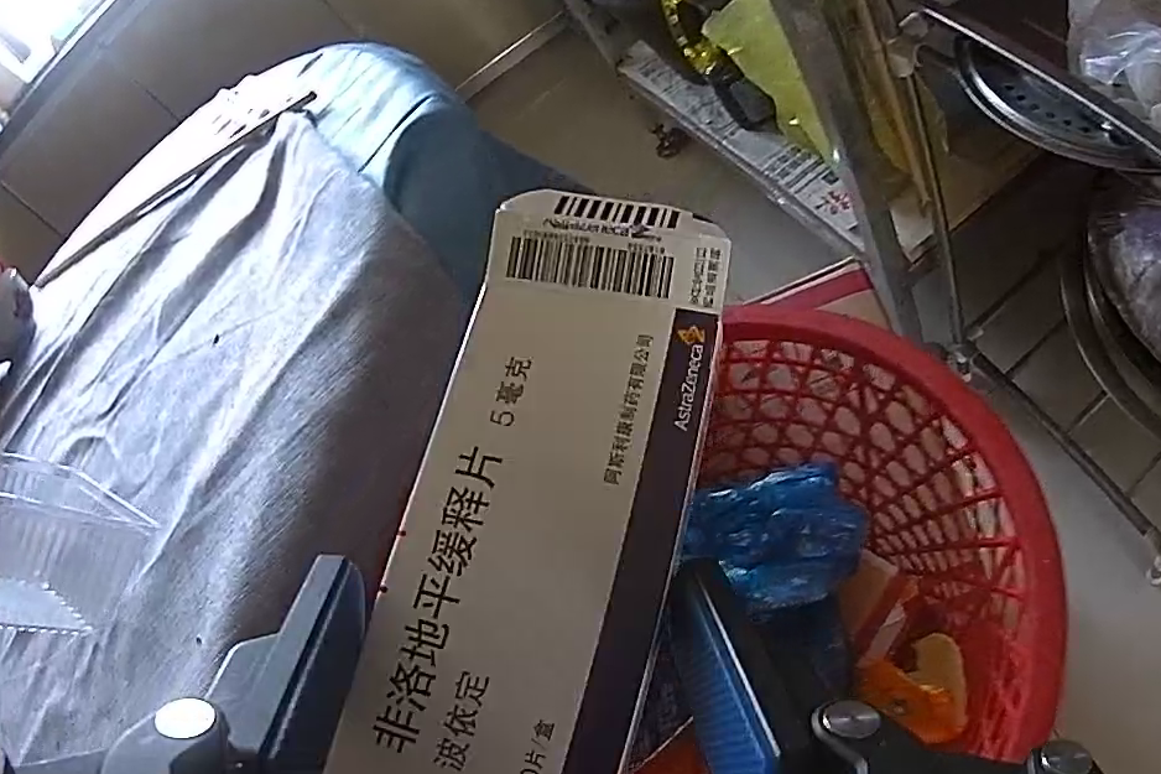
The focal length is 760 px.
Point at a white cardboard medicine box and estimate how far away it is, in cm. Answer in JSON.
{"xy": [492, 710], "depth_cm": 10.9}
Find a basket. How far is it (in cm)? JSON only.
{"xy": [807, 385], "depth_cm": 26.8}
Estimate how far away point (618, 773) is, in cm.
10.2
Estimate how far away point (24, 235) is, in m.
1.516
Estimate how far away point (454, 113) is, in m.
0.395
